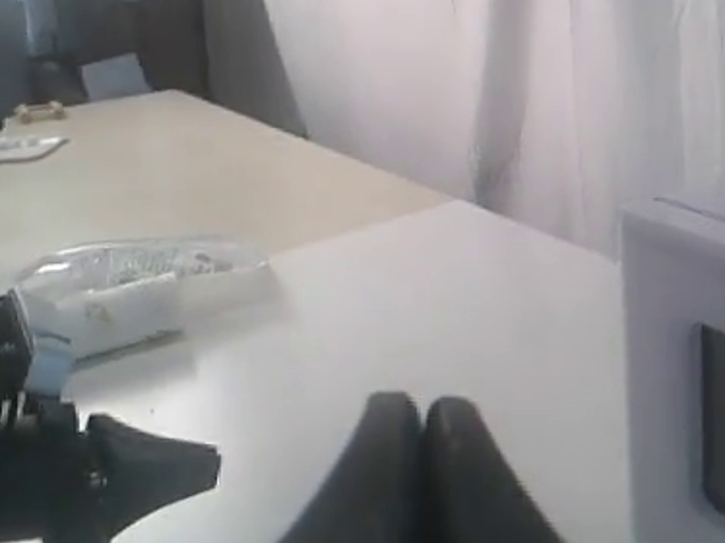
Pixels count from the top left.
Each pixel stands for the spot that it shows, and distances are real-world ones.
Distance (the point at x=491, y=369, the point at x=722, y=4) - 45.6 cm.
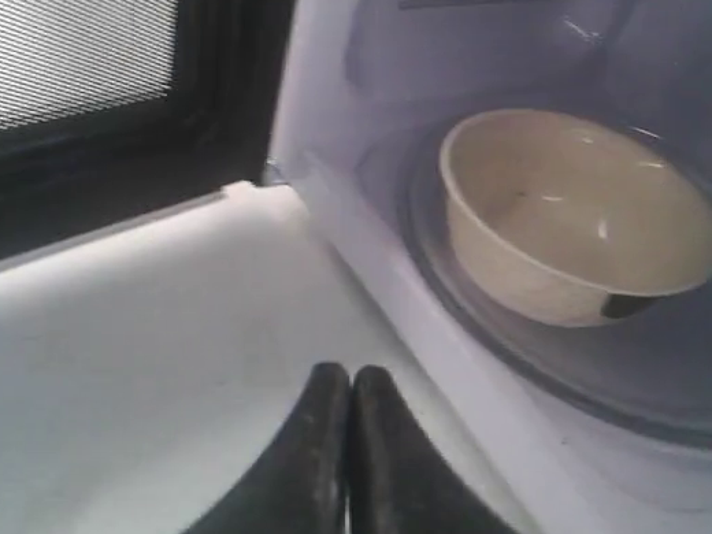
Distance (the point at x=236, y=84, the point at x=173, y=88) - 3.6 cm.
